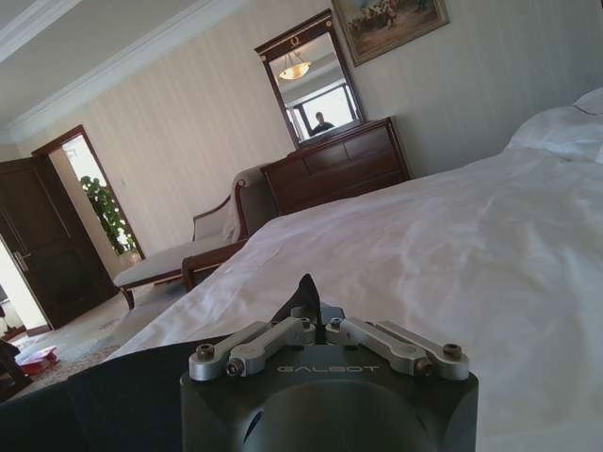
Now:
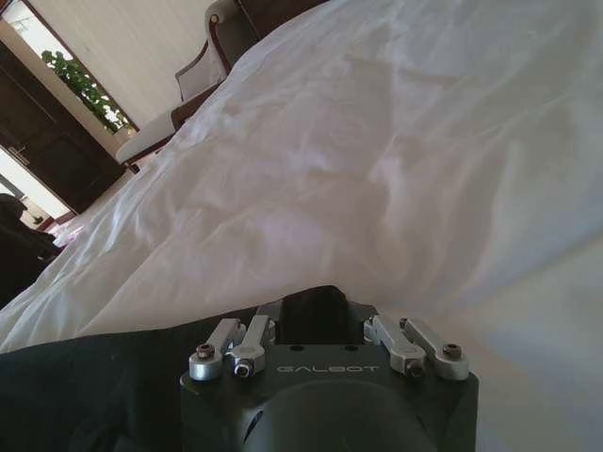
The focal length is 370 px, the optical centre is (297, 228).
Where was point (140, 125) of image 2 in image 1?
[147, 253]
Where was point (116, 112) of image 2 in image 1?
[128, 236]
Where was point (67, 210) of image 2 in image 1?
[44, 322]
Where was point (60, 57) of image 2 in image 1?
[96, 183]
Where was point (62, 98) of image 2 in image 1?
[83, 216]
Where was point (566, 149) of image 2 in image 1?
out of view
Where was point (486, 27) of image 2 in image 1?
[489, 301]
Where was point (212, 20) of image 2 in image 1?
[239, 183]
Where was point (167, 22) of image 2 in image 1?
[199, 174]
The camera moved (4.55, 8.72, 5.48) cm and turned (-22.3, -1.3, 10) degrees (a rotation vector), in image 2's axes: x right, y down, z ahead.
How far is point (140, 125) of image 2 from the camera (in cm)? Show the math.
Same point in image 1: (147, 253)
Lens distortion: small
Without the rotation = (147, 253) rotated by (22.3, 1.3, -10) degrees = (145, 133)
Shift in y = 133 - 125 = 8 px, too small to triangulate
Estimated depth ≈ 433.4 cm
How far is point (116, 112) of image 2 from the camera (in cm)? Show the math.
Same point in image 1: (128, 236)
Lens distortion: small
Without the rotation = (128, 236) rotated by (22.3, 1.3, -10) degrees = (120, 118)
Shift in y = 118 - 112 = 6 px, too small to triangulate
Estimated depth ≈ 471.4 cm
